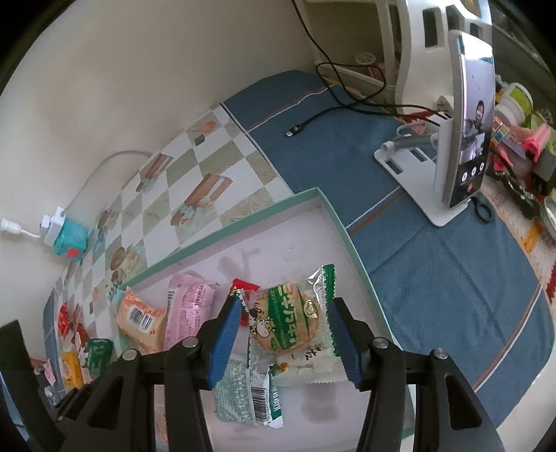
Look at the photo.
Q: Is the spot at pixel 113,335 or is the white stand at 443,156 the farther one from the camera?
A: The spot at pixel 113,335
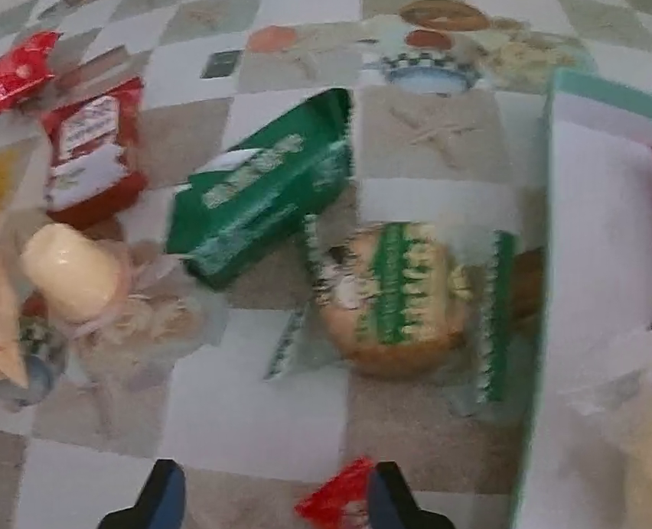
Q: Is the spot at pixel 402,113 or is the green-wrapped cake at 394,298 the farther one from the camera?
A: The spot at pixel 402,113
